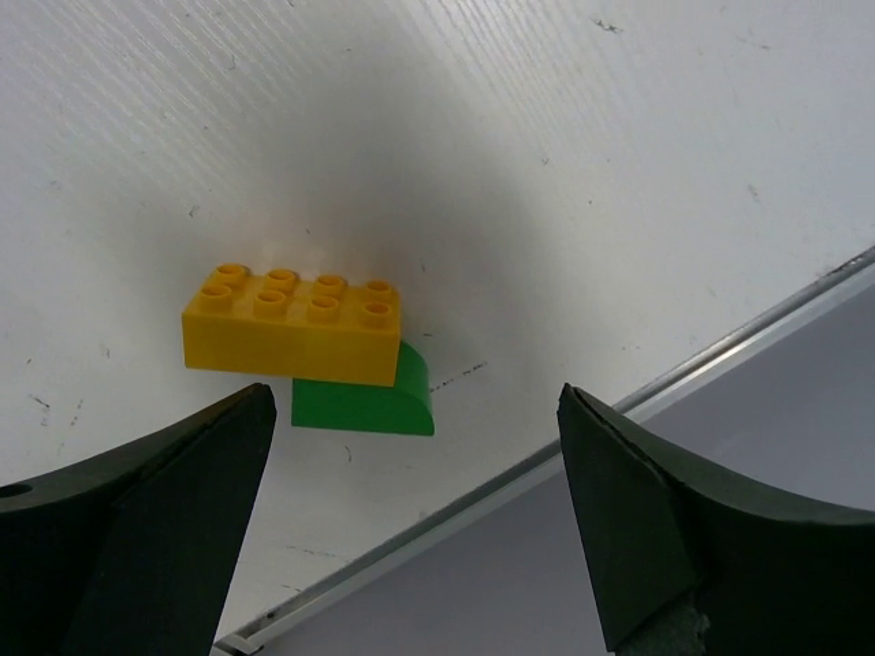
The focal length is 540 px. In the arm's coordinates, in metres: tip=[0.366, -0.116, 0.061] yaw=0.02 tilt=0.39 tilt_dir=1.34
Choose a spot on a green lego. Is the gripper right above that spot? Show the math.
Green lego: pixel (342, 406)
Going straight down, the gripper lands at: (406, 312)
Offset right in the image ≈ -0.022 m
Offset up in the image ≈ -0.018 m
Image right, in the arm's axes = (cos(yaw), sin(yaw)) = (cos(0.02), sin(0.02)) = (1.000, 0.020)
Image up, in the arm's axes = (-sin(yaw), cos(yaw)) = (-0.020, 1.000)
Move = offset right · image right + offset up · image up = -0.022 · (1.000, 0.020) + (-0.018) · (-0.020, 1.000) = (-0.022, -0.018) m
Goal = tip + move = (0.366, -0.116) + (-0.022, -0.018) = (0.344, -0.134) m
Length of the move = √((-0.022)² + (-0.018)²) = 0.028 m
Lined up (within 0.02 m)? 0.028 ≥ 0.02, so no
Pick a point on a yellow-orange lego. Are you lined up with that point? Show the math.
Yellow-orange lego: pixel (275, 324)
Going straight down, the gripper lands at: (406, 312)
Offset right in the image ≈ -0.040 m
Offset up in the image ≈ 0.013 m (measured in the arm's xy plane; from this camera angle, the point appears below the landing spot)
Image right, in the arm's axes = (cos(yaw), sin(yaw)) = (cos(0.02), sin(0.02)) = (1.000, 0.020)
Image up, in the arm's axes = (-sin(yaw), cos(yaw)) = (-0.020, 1.000)
Move = offset right · image right + offset up · image up = -0.040 · (1.000, 0.020) + 0.013 · (-0.020, 1.000) = (-0.040, 0.012) m
Goal = tip + move = (0.366, -0.116) + (-0.040, 0.012) = (0.326, -0.104) m
Length of the move = √((-0.040)² + 0.012²) = 0.042 m
Lined up (within 0.02 m)? 0.042 ≥ 0.02, so no
